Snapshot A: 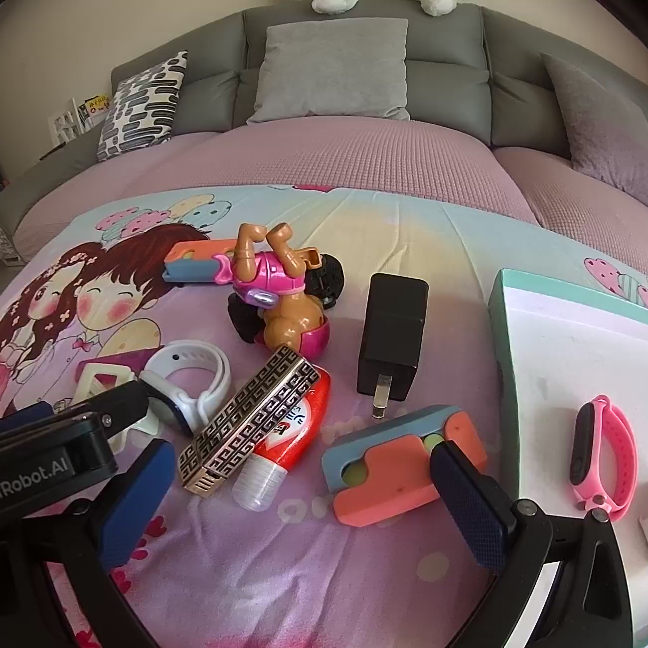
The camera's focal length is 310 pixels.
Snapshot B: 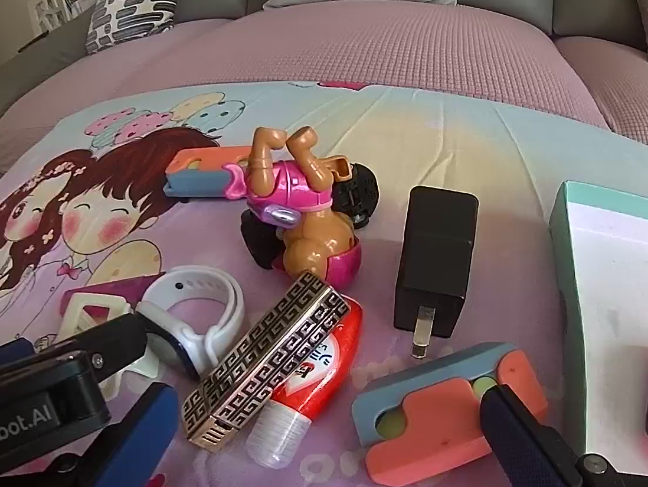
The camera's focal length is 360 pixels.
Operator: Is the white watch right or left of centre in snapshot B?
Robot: left
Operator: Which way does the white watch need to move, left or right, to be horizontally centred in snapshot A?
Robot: right
